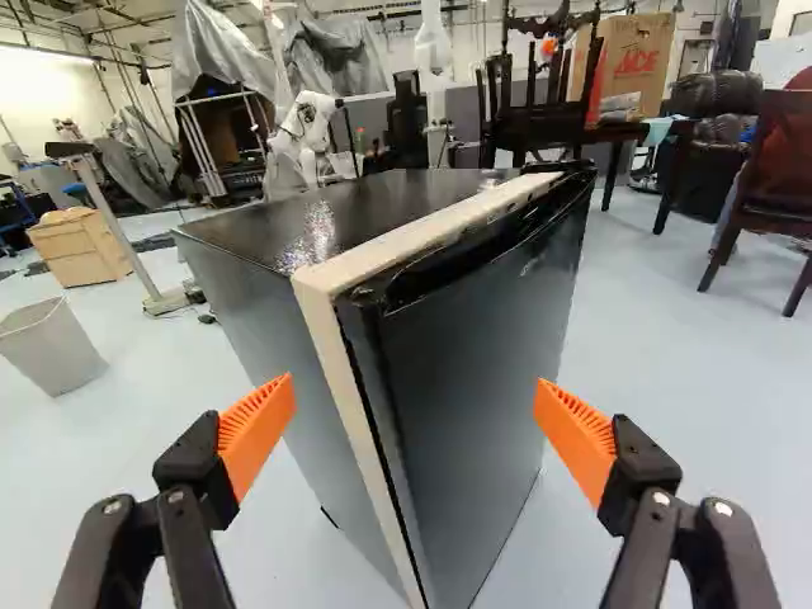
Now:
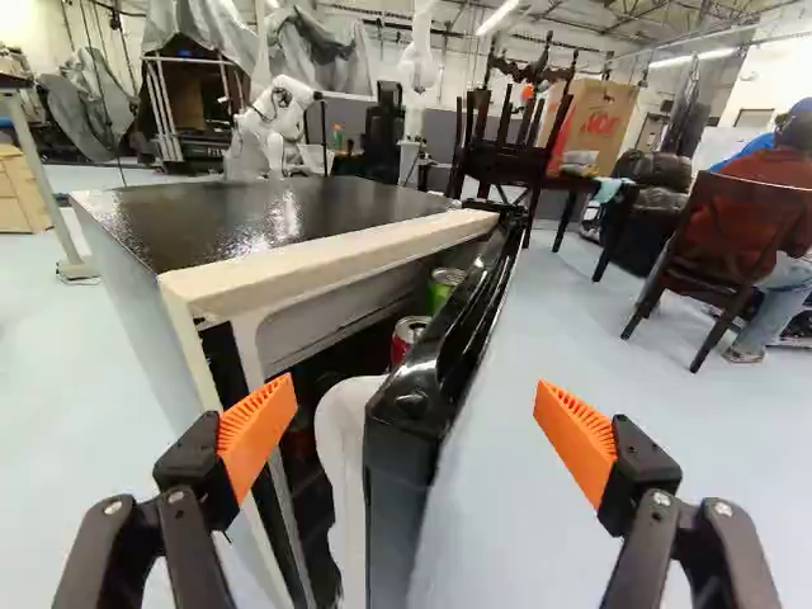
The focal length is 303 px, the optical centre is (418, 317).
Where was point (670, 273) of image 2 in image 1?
[747, 209]
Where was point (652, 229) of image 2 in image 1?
[718, 163]
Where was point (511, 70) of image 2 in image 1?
[531, 27]
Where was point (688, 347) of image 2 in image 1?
[778, 289]
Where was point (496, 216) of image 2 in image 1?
[560, 175]
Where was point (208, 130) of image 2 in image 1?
[243, 160]
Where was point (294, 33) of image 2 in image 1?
[306, 48]
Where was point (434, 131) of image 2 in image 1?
[457, 110]
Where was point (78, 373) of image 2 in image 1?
[180, 394]
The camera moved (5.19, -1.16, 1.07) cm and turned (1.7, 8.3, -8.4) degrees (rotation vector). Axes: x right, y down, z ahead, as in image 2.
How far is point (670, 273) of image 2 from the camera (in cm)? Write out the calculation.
Same point in image 1: (747, 209)
Lens distortion: too large to triangulate
Depth ≈ 156.8 cm
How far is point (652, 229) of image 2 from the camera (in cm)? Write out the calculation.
Same point in image 1: (718, 163)
Lens distortion: too large to triangulate
Depth ≈ 252.4 cm
